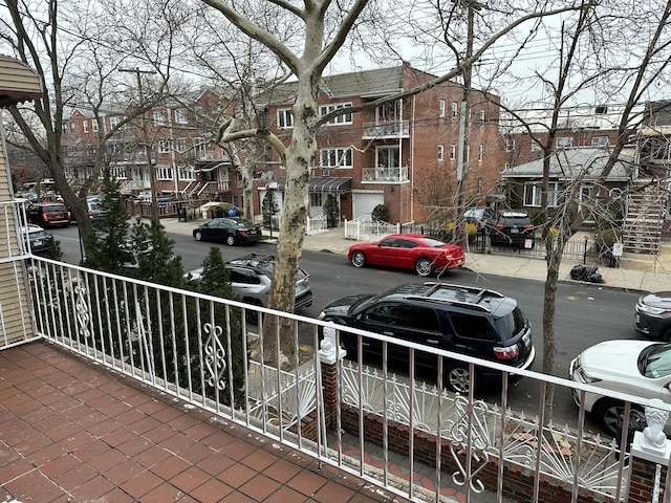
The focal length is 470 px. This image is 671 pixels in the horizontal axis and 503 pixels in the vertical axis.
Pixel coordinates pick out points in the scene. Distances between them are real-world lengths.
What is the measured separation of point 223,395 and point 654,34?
769 cm

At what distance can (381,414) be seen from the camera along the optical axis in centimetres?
670

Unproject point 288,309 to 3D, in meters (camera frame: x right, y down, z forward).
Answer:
(-0.97, 1.21, 9.79)

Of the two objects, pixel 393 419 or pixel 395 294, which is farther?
pixel 395 294

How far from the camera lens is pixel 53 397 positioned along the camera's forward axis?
395 cm

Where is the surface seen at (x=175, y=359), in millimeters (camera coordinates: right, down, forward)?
(-1250, 849, 3666)

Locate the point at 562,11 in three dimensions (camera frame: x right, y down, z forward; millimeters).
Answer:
(3633, -3851, 7504)

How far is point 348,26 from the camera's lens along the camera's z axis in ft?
24.9

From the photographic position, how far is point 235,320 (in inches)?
234

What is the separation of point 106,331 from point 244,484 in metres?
4.59

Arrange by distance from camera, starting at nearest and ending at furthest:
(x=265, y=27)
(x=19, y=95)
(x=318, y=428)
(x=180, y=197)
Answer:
(x=318, y=428) < (x=19, y=95) < (x=265, y=27) < (x=180, y=197)

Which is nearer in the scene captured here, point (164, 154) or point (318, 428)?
point (318, 428)

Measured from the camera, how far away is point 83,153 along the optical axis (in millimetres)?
41375

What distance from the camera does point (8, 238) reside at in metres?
5.06

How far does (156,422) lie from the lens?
3.55 m

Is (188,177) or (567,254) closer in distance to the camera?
(567,254)

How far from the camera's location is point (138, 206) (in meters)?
37.4

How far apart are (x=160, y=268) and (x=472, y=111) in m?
6.78

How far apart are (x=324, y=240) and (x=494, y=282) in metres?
10.6

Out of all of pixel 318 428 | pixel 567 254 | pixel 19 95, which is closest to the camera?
pixel 318 428

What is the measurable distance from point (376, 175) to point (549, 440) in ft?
75.6

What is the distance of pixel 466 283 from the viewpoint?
623 inches

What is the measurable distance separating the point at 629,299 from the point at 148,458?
14.8 metres
